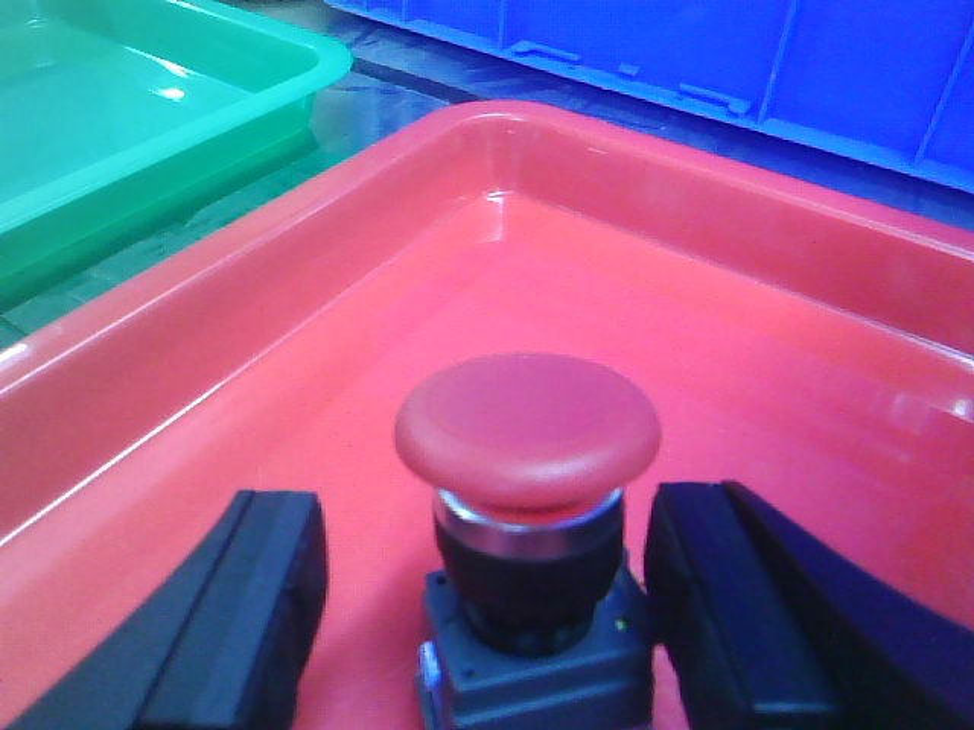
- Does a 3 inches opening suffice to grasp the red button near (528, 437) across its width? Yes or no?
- Yes
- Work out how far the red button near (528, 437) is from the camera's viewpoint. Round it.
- I'd estimate 10 centimeters.
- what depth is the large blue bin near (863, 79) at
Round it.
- Somewhere near 30 centimeters.
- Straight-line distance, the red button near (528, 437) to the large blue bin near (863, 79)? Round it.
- It's about 27 centimeters.
